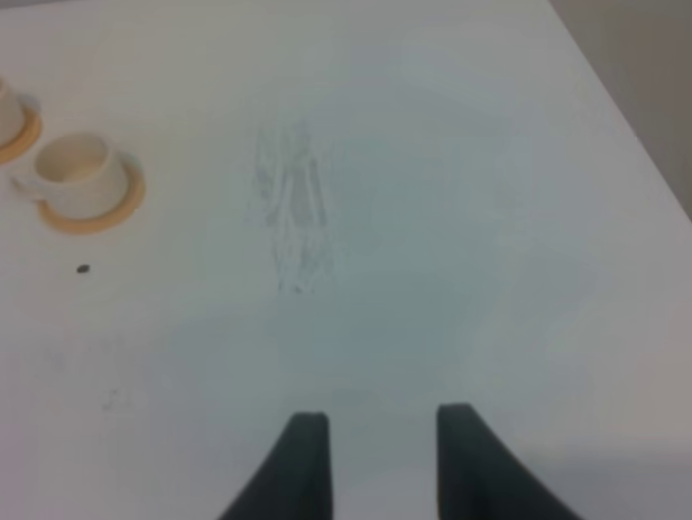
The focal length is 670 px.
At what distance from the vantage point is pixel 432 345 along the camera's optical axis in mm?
407

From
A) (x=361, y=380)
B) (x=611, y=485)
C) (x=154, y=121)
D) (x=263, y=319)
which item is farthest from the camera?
(x=154, y=121)

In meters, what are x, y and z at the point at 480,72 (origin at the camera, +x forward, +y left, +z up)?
(0.575, -0.114, 0.158)

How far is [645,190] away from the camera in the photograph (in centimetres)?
48.3

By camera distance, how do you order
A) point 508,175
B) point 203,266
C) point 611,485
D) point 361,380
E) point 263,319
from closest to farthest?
1. point 611,485
2. point 361,380
3. point 263,319
4. point 203,266
5. point 508,175

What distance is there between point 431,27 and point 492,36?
56 mm

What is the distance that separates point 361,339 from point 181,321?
114mm

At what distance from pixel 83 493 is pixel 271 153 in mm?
441

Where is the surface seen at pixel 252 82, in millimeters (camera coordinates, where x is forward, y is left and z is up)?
(578, 79, 150)

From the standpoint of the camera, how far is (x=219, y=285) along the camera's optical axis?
17.36 inches

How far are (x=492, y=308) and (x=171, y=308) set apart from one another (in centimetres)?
20.3

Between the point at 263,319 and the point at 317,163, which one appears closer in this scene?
the point at 263,319

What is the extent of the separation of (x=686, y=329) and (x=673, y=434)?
0.346m

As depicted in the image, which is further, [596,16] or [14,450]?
[596,16]

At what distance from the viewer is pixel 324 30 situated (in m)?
0.622

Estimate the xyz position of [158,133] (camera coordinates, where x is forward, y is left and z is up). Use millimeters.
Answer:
(539, 148, 100)

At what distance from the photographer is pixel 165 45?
615 mm

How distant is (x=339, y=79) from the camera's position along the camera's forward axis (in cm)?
57.6

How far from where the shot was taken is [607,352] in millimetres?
400

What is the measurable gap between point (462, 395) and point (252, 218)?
0.636ft

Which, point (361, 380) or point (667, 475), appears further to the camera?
point (361, 380)

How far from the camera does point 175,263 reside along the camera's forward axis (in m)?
0.454

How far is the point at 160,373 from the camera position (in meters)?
0.400
